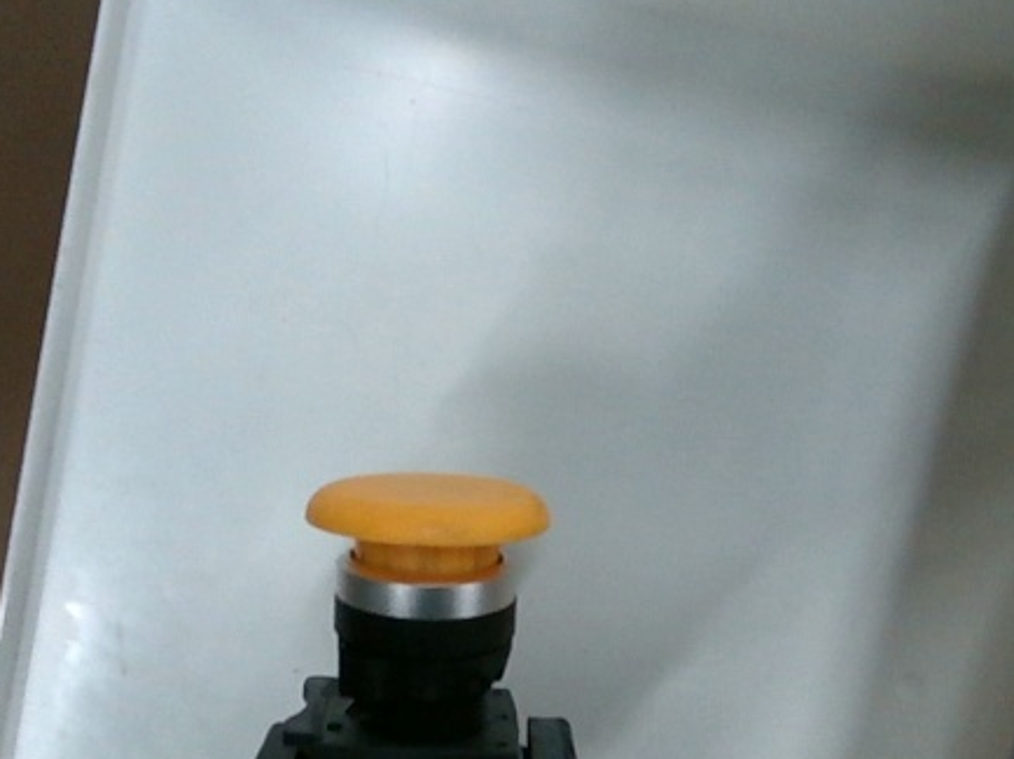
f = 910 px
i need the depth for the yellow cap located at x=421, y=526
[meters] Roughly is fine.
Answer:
about 0.14 meters
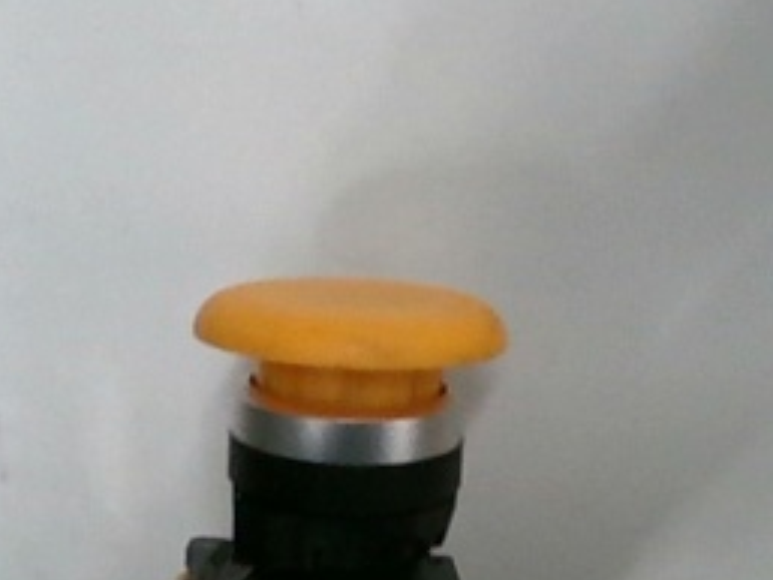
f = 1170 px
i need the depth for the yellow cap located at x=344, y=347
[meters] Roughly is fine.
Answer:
about 0.14 meters
